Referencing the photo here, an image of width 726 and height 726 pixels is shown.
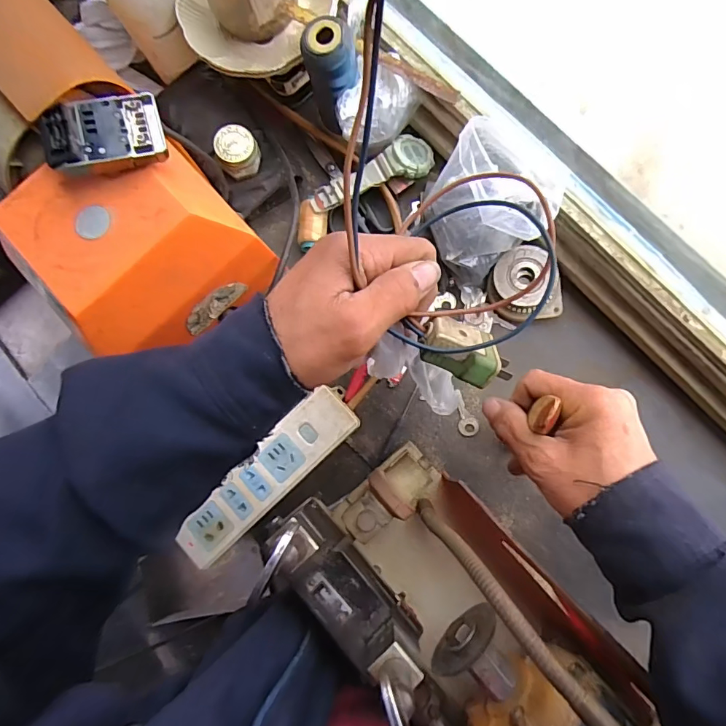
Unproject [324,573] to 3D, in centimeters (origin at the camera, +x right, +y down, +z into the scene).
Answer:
(-2.8, 15.4, 33.3)

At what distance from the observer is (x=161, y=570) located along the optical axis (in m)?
1.05

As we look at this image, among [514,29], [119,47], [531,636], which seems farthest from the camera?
[514,29]

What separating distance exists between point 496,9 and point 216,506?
138.4 cm

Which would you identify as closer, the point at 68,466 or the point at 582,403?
the point at 68,466

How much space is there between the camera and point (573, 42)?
3.851 feet

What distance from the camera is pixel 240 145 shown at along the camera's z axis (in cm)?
41.3

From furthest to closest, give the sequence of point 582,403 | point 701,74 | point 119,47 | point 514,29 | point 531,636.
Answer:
point 514,29 → point 701,74 → point 119,47 → point 582,403 → point 531,636

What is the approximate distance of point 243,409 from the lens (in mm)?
232

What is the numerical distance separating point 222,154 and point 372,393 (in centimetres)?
25.8

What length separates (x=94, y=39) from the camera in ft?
1.44

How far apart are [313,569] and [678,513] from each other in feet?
0.77

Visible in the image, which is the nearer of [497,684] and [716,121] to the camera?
[497,684]

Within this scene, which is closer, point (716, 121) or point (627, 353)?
point (627, 353)

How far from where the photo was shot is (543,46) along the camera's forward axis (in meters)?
1.20

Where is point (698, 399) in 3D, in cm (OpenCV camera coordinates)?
(29.5, 3.2, 40.0)

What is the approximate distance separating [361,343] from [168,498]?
13.8 centimetres

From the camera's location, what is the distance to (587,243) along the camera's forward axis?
1.257 ft

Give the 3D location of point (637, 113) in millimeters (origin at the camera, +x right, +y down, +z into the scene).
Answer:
(709, -645, 1177)

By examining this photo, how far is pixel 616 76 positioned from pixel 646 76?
2.71 inches

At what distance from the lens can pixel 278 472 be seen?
0.40 meters

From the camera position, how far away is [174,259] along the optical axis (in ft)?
1.03

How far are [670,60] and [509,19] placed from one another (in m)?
0.40
